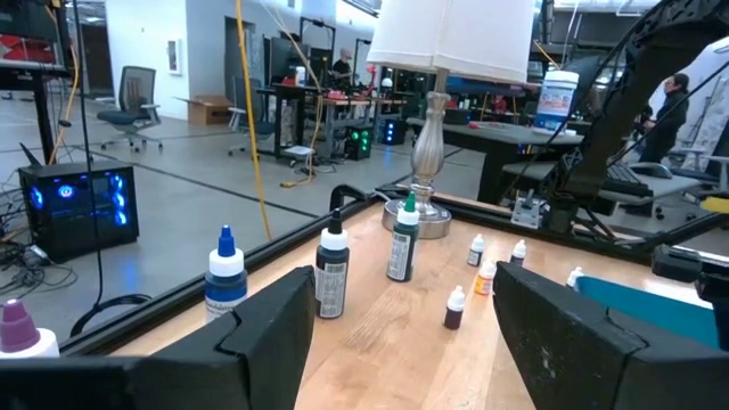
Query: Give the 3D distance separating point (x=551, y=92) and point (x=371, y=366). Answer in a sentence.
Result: The actual distance between point (x=551, y=92) and point (x=371, y=366) is close to 131.0 centimetres.
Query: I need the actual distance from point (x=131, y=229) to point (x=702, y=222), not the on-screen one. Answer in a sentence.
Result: Between point (x=131, y=229) and point (x=702, y=222), the distance is 267.1 centimetres.
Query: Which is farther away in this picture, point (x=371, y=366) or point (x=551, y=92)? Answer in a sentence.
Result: Of the pair point (x=371, y=366) and point (x=551, y=92), the one farther out is point (x=551, y=92).
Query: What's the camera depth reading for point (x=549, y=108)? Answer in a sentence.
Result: In this image, the depth of point (x=549, y=108) is roughly 132.8 centimetres.
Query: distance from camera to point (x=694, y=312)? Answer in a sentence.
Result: Seen from the camera, point (x=694, y=312) lies at a depth of 37.6 centimetres.
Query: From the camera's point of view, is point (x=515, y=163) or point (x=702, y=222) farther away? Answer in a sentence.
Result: Given point (x=702, y=222) and point (x=515, y=163), the farther one from the lens is point (x=515, y=163).
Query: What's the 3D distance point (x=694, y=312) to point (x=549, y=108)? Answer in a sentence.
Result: A straight line from point (x=694, y=312) to point (x=549, y=108) would be 110.9 centimetres long.
